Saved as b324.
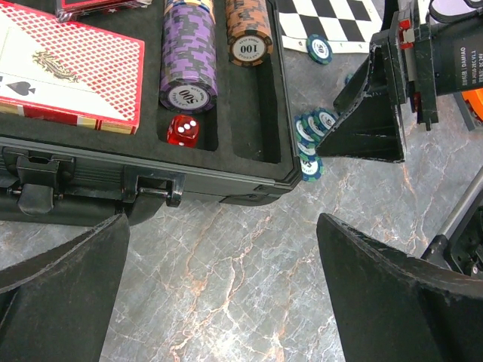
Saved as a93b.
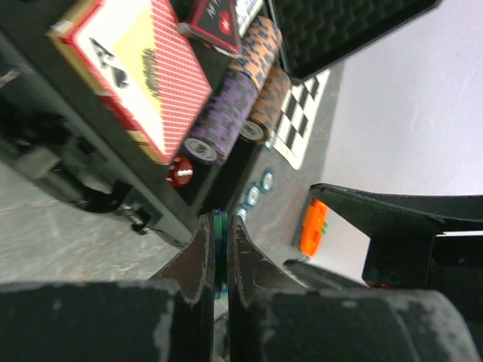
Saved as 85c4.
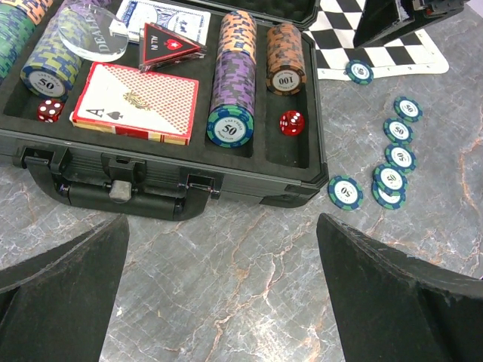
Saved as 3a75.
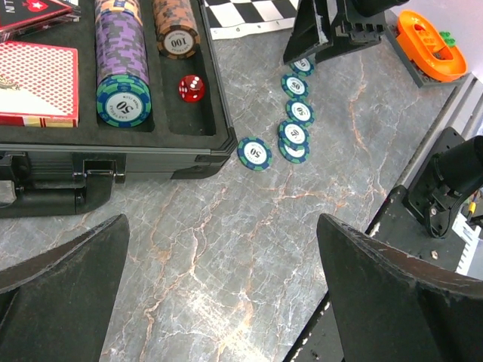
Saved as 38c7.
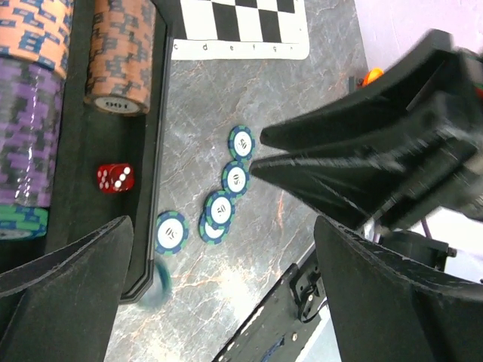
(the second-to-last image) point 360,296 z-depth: 4.1 inches
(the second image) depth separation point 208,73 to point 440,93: 17.6 inches
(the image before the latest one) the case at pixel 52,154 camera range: 8.2 inches
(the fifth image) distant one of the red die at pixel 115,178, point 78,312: the red die at pixel 115,178
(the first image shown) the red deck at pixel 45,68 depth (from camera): 6.7 inches
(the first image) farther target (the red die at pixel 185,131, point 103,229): the red die at pixel 185,131
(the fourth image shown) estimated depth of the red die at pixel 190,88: 11.2 inches
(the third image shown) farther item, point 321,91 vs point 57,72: point 321,91
